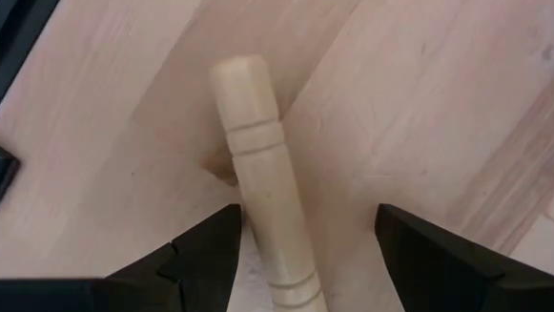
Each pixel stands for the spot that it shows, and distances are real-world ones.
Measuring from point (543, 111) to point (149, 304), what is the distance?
13.1 cm

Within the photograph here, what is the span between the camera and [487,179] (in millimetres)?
107

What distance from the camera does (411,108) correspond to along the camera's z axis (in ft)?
0.355

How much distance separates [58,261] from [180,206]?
2.25 inches

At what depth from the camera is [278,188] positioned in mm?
98

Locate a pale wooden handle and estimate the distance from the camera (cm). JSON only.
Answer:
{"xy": [262, 191], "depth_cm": 9.7}

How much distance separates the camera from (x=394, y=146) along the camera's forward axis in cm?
10.9

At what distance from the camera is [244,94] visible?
96 mm

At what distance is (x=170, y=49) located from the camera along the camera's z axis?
0.116 meters

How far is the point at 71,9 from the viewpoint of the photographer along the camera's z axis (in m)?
0.118

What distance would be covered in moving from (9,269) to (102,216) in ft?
0.157

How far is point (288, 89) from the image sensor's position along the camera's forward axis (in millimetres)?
112

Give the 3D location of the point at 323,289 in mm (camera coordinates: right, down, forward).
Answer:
(17, 50, 113)

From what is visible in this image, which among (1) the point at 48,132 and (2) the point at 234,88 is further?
(1) the point at 48,132

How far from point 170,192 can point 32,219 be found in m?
0.060

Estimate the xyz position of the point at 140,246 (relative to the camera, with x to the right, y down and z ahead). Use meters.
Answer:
(-0.054, 0.036, 0.119)

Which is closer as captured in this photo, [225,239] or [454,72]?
[225,239]
